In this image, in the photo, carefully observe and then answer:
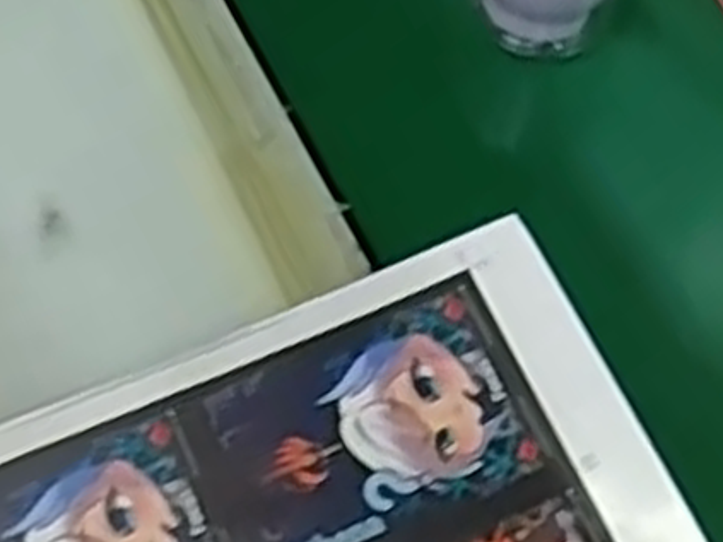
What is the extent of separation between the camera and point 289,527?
34.4cm

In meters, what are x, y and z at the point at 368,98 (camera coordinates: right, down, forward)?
(0.009, -0.224, 1.629)

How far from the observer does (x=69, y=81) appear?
0.426 metres

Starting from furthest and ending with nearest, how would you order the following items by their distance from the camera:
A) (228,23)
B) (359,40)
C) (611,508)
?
(359,40)
(228,23)
(611,508)

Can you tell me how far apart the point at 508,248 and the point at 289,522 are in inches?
4.13

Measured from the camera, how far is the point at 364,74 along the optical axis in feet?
5.239

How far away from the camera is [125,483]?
0.347 m

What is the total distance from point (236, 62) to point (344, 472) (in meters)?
0.161

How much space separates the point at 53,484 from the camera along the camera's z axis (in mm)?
346

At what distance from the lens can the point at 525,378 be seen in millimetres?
369

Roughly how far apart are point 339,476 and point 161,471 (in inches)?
1.92

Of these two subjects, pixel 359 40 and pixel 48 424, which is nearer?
pixel 48 424

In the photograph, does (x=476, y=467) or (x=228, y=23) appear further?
(x=228, y=23)

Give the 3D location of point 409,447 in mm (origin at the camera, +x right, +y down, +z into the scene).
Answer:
(14, 49, 357)

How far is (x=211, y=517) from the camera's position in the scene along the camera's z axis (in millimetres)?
346

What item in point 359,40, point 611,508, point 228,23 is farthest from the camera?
point 359,40

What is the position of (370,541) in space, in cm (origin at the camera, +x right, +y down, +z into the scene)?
(0.2, 7.3, 34.5)

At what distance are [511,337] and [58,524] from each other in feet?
0.452

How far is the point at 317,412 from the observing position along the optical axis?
0.360 meters

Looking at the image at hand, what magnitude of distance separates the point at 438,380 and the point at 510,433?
2.5 centimetres

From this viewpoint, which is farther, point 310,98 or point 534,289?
point 310,98

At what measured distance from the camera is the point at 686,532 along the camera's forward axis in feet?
1.132

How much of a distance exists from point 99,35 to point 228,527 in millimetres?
187
